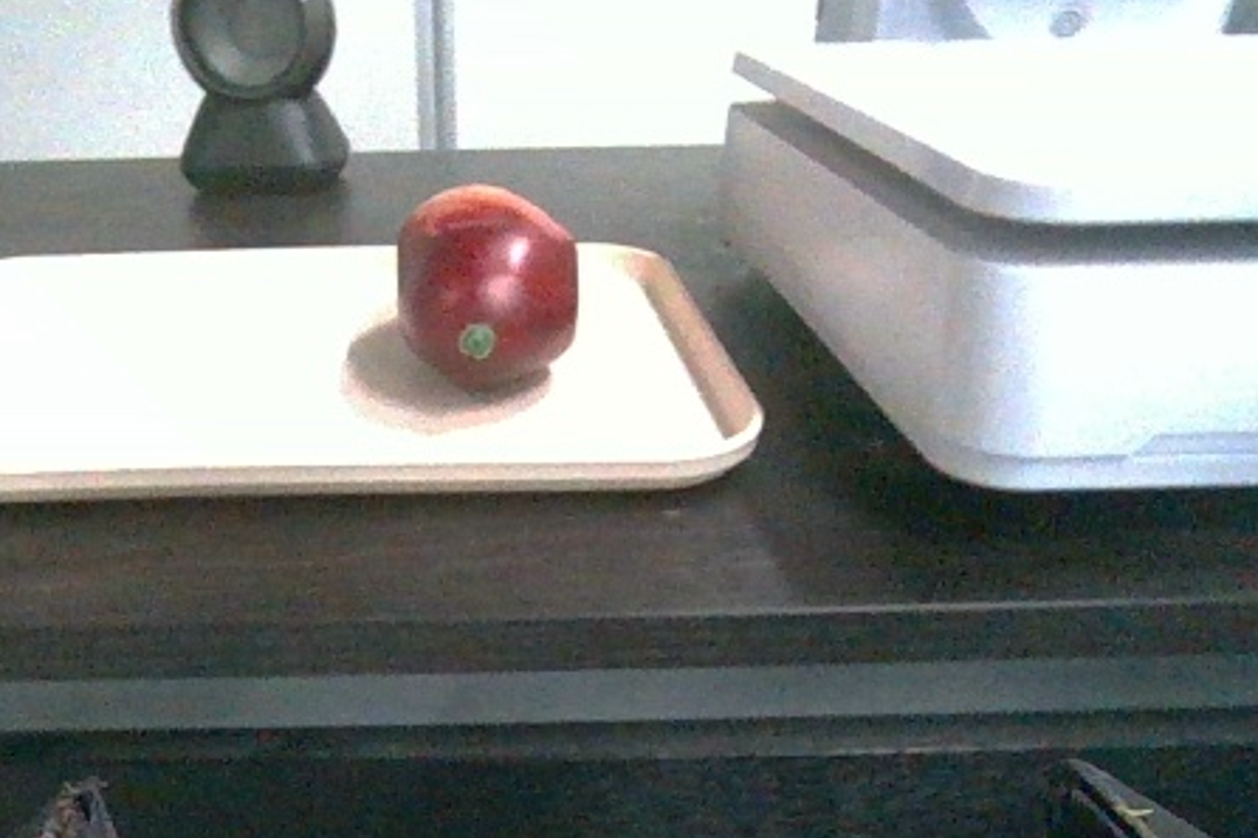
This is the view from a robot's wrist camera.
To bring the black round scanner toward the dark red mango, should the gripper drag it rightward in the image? yes
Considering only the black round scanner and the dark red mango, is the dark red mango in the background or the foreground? the foreground
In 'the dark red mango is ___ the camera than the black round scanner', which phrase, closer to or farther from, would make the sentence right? closer to
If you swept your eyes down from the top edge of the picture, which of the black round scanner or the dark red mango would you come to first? the black round scanner
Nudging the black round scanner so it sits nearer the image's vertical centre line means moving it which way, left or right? right
